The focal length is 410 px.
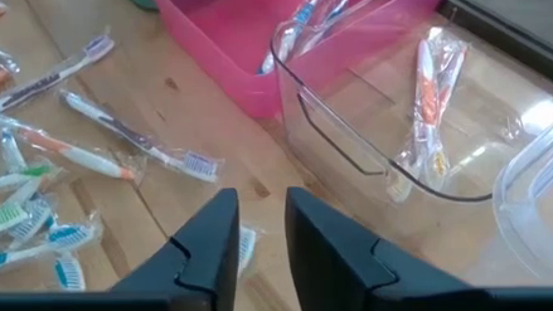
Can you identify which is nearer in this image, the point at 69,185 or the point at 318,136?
the point at 318,136

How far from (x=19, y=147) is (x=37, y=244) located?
10.4 centimetres

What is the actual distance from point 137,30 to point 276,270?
11.82 inches

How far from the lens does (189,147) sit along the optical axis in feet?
1.163

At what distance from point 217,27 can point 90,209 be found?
0.234 m

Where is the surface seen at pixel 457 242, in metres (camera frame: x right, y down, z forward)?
(0.129, 0.062, 0.314)

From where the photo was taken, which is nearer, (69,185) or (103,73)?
(69,185)

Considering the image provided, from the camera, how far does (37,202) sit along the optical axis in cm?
30.8

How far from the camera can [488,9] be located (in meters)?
0.419

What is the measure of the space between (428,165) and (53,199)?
0.298 meters

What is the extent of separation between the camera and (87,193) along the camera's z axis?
32.7 centimetres

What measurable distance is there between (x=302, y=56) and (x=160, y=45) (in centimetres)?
17.4

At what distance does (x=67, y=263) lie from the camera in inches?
11.13

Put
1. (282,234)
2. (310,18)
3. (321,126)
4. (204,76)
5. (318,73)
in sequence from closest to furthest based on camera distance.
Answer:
1. (321,126)
2. (282,234)
3. (318,73)
4. (204,76)
5. (310,18)

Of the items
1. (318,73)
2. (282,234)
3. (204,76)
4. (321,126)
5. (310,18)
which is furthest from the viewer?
(310,18)

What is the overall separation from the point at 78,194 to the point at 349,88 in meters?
0.257

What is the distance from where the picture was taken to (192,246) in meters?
0.072

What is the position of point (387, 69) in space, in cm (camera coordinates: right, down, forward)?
(10.4, -8.2, 40.3)

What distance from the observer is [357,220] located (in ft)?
1.054

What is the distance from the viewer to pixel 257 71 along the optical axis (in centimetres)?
40.4

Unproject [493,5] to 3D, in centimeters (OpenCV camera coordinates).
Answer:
(20.7, -14.5, 41.4)

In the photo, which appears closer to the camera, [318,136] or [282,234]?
[318,136]

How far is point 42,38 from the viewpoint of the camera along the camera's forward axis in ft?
1.407
